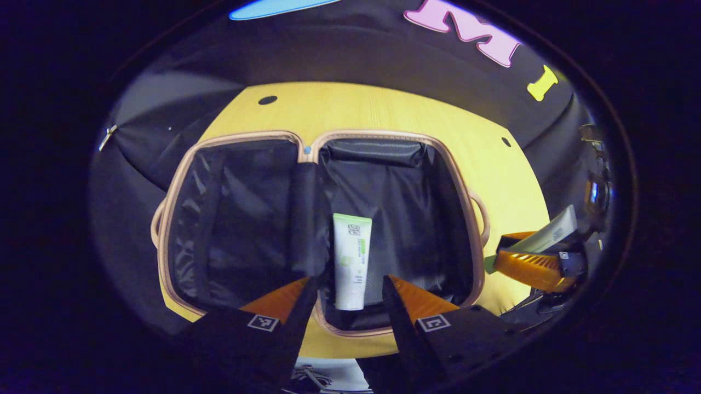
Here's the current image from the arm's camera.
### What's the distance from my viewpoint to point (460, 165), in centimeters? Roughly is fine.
35cm

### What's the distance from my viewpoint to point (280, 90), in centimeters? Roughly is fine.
36cm

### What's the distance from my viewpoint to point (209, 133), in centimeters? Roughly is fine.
29cm

